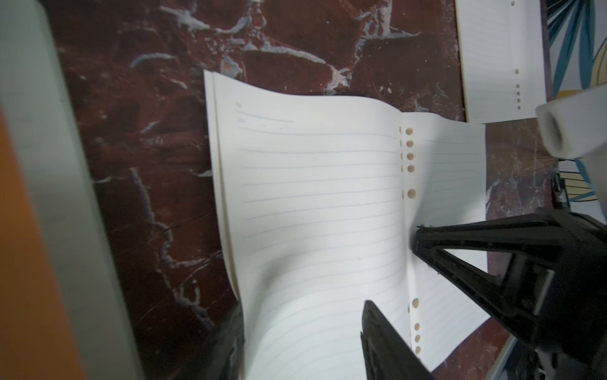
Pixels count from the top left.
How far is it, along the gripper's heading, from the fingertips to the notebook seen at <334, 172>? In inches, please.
2.4 in

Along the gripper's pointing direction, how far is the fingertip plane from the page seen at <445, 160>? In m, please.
0.134 m

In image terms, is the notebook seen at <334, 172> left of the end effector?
no

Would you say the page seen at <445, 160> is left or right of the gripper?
right

